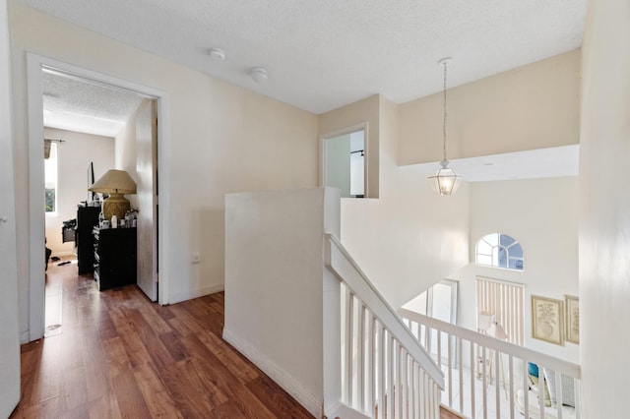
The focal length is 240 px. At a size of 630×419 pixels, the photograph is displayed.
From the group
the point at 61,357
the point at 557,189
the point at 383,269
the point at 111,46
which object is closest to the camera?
the point at 61,357

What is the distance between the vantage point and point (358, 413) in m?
1.31

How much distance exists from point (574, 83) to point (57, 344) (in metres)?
4.97

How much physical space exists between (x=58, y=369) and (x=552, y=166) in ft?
18.8

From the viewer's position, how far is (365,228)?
2.93m

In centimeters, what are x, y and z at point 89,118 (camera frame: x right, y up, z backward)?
(-394, 159, -425)

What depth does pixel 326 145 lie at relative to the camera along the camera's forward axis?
163 inches

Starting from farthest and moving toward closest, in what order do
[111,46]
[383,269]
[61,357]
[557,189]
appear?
1. [557,189]
2. [383,269]
3. [111,46]
4. [61,357]

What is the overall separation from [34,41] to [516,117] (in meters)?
4.46

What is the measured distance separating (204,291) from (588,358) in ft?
10.7

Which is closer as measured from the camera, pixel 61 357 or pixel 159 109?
pixel 61 357

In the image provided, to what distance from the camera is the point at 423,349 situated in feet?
6.04

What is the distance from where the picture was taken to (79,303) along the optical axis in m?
2.56

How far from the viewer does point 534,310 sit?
5.25m

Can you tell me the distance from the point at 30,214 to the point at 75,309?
1104 millimetres

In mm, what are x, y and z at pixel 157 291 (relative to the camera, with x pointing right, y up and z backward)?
(-1677, -872, -2588)

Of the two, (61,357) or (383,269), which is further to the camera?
(383,269)

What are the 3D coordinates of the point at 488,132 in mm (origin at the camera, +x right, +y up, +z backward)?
(2023, 900, -2840)

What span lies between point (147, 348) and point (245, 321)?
0.76m

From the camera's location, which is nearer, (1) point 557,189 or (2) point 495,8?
(2) point 495,8

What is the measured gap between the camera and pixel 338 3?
186 cm

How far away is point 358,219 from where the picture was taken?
2.82 m

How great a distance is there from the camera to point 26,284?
1855 mm
